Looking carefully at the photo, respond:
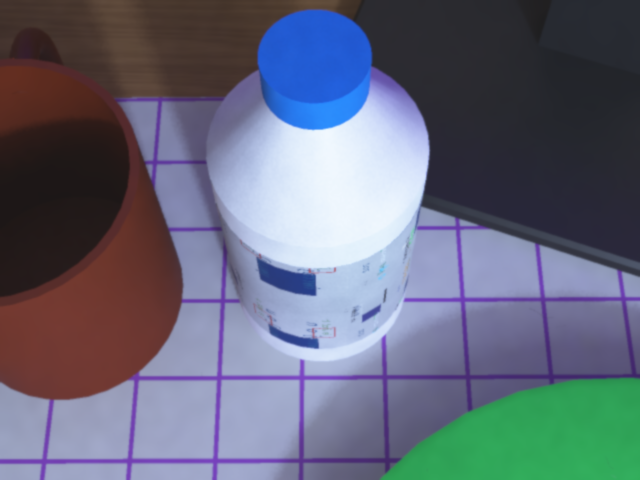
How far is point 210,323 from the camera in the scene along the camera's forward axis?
0.384 meters

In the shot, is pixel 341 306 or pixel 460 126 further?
pixel 460 126

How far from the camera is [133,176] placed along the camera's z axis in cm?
30.2

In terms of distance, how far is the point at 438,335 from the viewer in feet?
1.249

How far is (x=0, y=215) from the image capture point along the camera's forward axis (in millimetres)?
393

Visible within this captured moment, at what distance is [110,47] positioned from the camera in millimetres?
443

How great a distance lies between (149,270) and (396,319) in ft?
0.345

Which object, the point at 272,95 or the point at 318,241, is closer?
the point at 272,95

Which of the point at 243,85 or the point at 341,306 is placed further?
the point at 341,306

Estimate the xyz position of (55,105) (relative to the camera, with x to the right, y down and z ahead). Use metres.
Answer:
(-0.094, -0.048, 0.341)

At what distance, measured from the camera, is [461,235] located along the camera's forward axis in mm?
399

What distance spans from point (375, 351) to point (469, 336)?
38mm

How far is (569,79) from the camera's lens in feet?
1.377

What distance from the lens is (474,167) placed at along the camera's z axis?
0.402 m

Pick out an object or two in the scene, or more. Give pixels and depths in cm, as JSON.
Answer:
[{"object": "mug", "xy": [64, 221], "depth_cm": 40.0}]

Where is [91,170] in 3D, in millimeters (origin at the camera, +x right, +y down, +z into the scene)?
(-91, -28, 382)

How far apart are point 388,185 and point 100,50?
8.46 inches

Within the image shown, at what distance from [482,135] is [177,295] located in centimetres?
14.4
